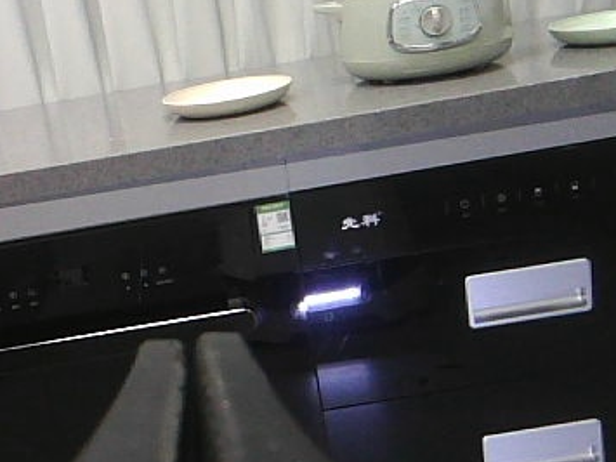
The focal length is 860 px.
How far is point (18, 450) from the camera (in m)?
1.188
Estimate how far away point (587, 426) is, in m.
1.200
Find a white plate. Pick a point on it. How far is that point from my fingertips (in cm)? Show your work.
Where the fingertips would meet: pixel (188, 395), depth ≈ 12.0 cm
White plate: pixel (235, 94), depth ≈ 130.7 cm
Ahead = object depth − fingertip depth = 130.7 − 12.0 = 118.7 cm
Right of the fingertips ≈ 7.4 cm
Down from the fingertips ≈ -16.2 cm
Straight-line distance = √(ahead² + right² + down²) = √(118.7² + 7.4² + (-16.2)²) = 120.0 cm
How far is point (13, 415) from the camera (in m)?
1.175
